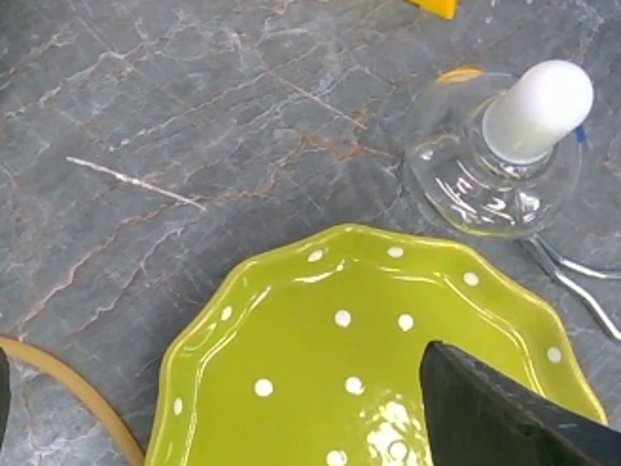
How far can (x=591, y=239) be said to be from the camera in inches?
14.84

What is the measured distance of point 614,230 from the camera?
0.380 m

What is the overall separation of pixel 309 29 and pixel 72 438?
228mm

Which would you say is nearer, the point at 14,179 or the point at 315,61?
the point at 14,179

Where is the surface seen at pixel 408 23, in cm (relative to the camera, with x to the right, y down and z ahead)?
(4.8, -10.6, 39.1)

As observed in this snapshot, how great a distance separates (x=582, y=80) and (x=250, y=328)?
161 mm

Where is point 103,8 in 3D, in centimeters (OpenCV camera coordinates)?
(-10.3, -11.1, 36.4)

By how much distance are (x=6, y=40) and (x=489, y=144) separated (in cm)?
23.0

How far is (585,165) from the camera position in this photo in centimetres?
38.7

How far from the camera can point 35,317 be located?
319 mm

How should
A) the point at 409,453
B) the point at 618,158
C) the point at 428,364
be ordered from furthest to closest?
the point at 618,158, the point at 409,453, the point at 428,364

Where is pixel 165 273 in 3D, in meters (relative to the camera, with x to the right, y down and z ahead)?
(-0.067, 0.019, 0.335)

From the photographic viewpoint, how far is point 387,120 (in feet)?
1.230

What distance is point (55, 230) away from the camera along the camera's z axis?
0.331 metres

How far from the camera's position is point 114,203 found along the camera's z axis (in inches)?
13.35

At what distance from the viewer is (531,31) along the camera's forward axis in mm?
403

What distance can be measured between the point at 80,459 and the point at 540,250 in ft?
0.755

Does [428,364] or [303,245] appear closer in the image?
[428,364]

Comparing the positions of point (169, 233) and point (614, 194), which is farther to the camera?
point (614, 194)

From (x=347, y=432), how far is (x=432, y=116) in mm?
140

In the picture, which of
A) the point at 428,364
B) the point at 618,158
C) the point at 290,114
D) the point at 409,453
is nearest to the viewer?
the point at 428,364

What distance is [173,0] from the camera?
0.372m

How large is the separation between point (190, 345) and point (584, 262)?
7.69 inches
